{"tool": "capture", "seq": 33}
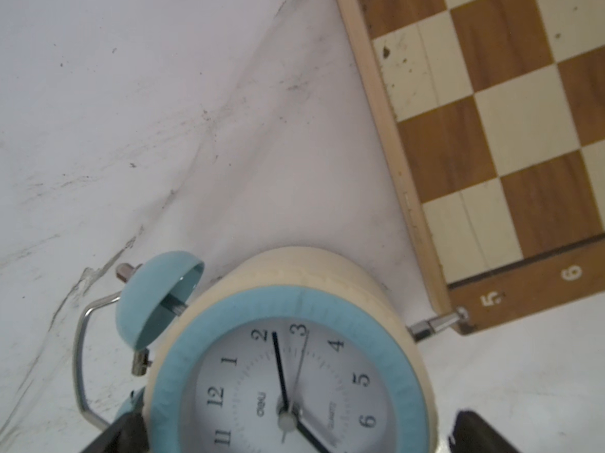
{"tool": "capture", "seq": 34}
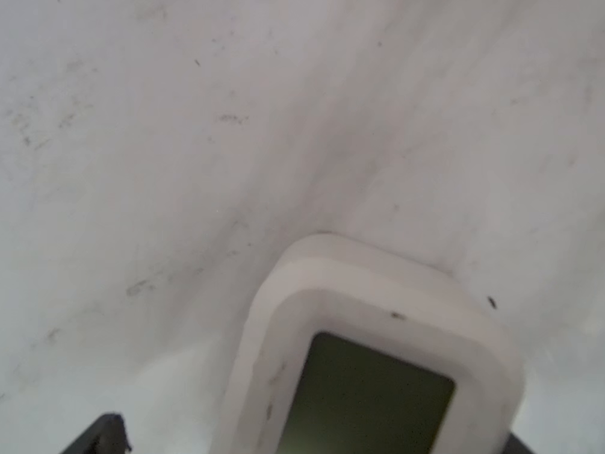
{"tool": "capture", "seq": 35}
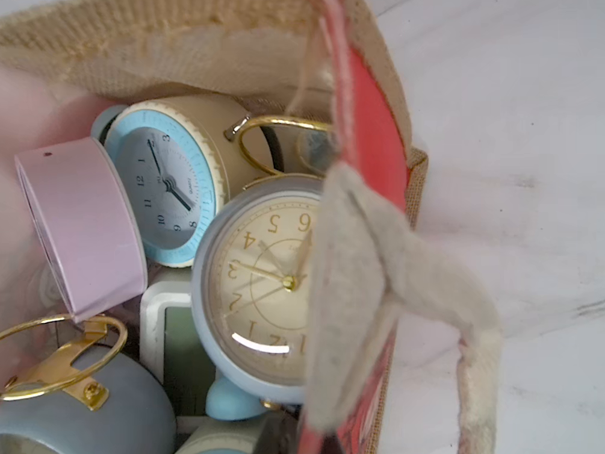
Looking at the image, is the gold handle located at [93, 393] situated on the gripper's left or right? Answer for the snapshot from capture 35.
left
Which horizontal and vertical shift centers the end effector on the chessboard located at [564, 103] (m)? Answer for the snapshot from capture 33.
0.086 m right / 0.074 m up
